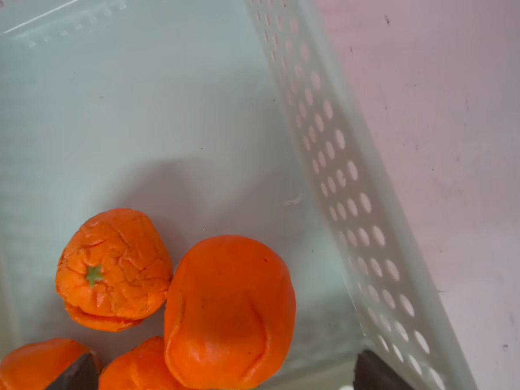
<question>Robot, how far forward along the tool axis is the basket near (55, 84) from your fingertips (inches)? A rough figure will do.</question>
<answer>7 in</answer>
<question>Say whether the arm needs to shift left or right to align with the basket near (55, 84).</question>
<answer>Left</answer>
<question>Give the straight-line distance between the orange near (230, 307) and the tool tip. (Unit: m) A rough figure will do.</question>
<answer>0.04 m</answer>
